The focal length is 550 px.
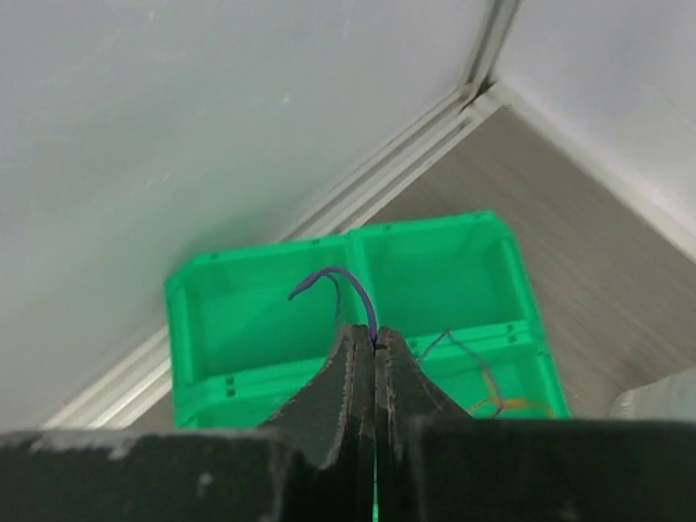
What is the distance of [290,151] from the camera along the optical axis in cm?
52.2

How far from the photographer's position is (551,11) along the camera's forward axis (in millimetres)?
587

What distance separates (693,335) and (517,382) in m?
0.210

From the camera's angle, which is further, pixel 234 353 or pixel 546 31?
pixel 546 31

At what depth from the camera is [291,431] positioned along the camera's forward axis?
0.080 metres

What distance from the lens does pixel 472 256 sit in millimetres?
579

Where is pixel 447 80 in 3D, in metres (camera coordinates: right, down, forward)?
(0.122, -0.221, 0.673)

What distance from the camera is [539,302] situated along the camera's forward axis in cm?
56.7

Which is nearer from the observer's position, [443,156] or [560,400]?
[560,400]

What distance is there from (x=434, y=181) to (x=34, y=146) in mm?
411

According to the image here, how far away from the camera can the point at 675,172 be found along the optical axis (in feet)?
1.949

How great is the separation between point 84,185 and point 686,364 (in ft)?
1.885

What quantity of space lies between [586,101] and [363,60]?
0.955 feet

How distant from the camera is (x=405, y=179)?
0.628 meters

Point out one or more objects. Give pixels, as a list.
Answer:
- thin blue cable (342, 272)

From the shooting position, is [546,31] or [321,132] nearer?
[321,132]

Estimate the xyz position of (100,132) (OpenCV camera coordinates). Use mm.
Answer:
(-148, -77, 340)

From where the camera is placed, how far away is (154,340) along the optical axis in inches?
22.67
